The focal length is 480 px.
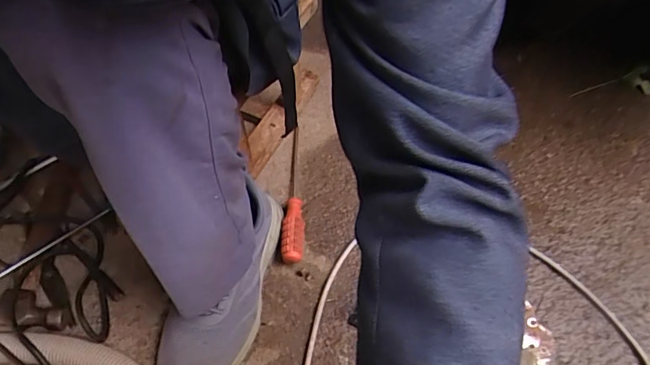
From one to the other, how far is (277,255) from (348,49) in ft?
1.347

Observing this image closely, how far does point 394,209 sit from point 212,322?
13.02 inches

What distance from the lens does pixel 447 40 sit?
24.1 cm

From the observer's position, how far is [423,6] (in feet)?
0.775

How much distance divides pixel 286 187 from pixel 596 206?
0.433m

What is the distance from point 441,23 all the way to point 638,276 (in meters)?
0.539

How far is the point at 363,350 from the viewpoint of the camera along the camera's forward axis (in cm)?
28.1

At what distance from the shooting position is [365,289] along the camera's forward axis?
0.284m

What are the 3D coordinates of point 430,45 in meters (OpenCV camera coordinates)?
(0.054, -0.070, 0.242)

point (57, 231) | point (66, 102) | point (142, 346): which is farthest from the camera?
point (57, 231)

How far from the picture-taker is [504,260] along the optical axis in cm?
26.2

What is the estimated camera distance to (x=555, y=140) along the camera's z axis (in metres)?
0.710

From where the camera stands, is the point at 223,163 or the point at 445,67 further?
the point at 223,163

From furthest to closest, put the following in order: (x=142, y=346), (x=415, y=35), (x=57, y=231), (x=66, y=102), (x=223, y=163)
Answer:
(x=57, y=231) → (x=142, y=346) → (x=223, y=163) → (x=66, y=102) → (x=415, y=35)

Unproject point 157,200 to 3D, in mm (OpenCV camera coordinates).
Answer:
(-121, 13, 343)

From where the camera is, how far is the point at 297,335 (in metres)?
0.579

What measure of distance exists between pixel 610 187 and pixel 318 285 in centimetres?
42.8

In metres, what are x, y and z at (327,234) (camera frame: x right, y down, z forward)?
(0.004, 0.071, 0.653)

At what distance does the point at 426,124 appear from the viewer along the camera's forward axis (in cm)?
25.3

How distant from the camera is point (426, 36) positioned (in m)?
0.241

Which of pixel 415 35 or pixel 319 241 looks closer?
pixel 415 35

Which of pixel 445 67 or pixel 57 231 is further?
pixel 57 231

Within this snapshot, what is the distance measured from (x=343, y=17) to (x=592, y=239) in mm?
532
